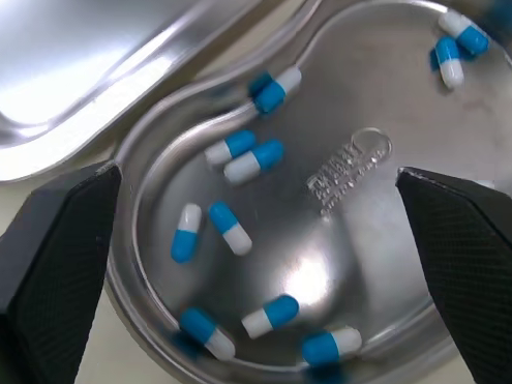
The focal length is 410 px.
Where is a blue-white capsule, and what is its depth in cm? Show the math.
Position in the image: (281, 309)
Edge pixels: (246, 331), (297, 301)
Apparent size = √((297 − 246)² + (331 − 301)²) = 59 px
True size ≈ 2.0 cm
Depth = focal length × true size ÷ apparent size = 410 × 2.0 ÷ 59 = 13.9 cm
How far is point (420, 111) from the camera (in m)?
0.16
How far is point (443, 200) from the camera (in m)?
0.08
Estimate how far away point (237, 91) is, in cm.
14.9
